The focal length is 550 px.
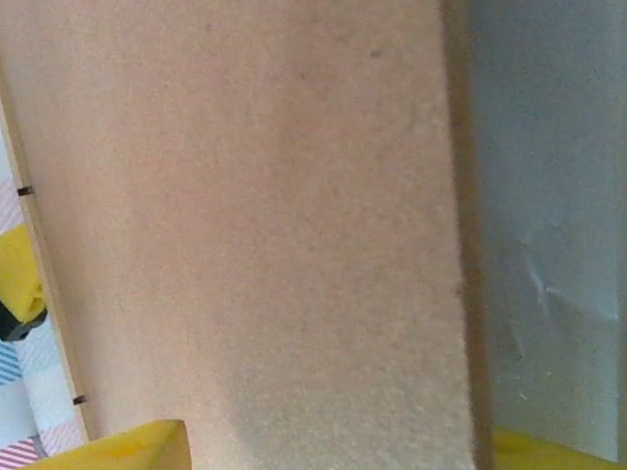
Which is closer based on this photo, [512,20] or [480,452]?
[480,452]

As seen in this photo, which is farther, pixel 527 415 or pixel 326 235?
pixel 527 415

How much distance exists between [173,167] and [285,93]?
0.04 metres

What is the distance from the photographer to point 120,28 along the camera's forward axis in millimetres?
113

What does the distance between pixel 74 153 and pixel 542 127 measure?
142mm

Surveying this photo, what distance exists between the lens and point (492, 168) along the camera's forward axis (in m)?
0.10

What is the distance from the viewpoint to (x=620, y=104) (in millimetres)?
81

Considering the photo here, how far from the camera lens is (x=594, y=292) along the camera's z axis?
3.60 inches

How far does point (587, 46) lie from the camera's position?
83 mm

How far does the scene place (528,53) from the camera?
0.09 meters

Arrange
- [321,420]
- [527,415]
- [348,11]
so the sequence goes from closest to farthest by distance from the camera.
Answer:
[348,11] → [321,420] → [527,415]

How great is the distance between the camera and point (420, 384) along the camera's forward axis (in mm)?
62

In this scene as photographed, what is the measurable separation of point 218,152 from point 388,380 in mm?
45

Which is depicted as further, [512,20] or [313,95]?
[512,20]

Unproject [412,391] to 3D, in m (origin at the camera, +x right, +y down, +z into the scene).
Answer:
(0.012, 0.018, 0.064)

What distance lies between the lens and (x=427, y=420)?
6.3 centimetres

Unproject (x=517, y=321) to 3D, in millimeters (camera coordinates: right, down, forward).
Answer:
(39, 16, 104)

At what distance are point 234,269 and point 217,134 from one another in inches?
0.91

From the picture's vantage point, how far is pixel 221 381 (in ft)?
0.37

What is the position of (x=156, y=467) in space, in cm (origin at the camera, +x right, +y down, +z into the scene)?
(-2.2, 3.3, 7.5)

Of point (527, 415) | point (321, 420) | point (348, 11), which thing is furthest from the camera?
point (527, 415)

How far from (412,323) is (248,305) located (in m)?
0.04

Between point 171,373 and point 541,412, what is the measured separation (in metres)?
0.09
